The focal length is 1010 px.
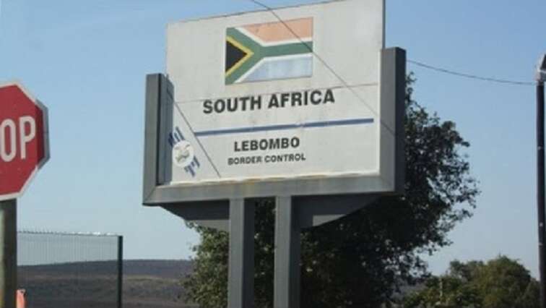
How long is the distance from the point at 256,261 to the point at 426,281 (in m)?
5.79

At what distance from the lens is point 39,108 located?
5.39m

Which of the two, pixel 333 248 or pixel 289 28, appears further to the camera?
pixel 333 248

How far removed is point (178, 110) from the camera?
53.3 feet

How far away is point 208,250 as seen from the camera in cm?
2808

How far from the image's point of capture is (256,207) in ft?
84.3

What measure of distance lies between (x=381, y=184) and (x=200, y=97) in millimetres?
3445

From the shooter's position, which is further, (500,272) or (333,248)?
(500,272)

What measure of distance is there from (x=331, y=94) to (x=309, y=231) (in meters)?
11.5

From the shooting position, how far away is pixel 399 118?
14.5 metres

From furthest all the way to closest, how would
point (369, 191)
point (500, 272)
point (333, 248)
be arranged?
point (500, 272), point (333, 248), point (369, 191)

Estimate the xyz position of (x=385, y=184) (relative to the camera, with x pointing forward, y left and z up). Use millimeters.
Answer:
(14383, -1603, -438)

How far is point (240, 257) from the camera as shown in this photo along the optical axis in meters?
15.7

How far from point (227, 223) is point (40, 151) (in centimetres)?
1066

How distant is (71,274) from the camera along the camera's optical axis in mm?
19203

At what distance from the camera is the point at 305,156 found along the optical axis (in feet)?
49.6

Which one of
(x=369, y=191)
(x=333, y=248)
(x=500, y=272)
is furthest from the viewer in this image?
(x=500, y=272)

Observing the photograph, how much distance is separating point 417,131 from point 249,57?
12.9 metres

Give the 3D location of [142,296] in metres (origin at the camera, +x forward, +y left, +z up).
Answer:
(29.64, 3.83, -4.20)

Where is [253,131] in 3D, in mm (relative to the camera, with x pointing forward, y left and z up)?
(15523, 295, 350)

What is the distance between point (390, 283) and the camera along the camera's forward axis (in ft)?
91.2

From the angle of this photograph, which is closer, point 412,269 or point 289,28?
point 289,28

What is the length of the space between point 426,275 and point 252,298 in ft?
44.6
